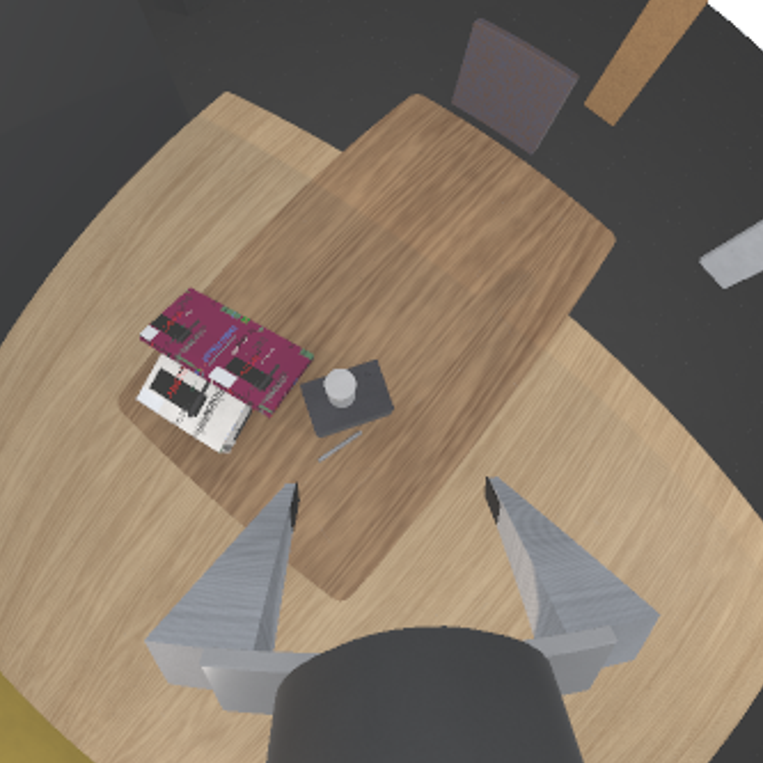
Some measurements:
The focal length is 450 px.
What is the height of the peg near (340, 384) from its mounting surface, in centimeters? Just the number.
5.0
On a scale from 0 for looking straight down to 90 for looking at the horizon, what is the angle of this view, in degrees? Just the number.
10
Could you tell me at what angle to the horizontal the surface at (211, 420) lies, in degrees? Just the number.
0
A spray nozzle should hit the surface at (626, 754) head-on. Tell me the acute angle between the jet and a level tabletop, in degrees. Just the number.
90
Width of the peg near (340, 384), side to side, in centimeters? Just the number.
2.1
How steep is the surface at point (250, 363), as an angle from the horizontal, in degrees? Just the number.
29
